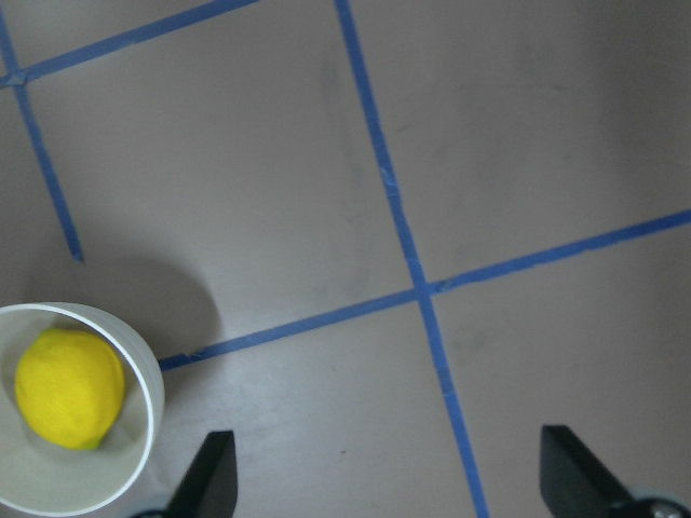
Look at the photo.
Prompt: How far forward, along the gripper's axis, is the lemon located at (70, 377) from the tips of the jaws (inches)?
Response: 6.9 in more.

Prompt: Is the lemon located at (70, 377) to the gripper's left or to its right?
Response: I'm going with left.

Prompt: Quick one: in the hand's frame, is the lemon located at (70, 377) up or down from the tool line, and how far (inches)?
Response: It's 1.7 in down in the gripper's frame.

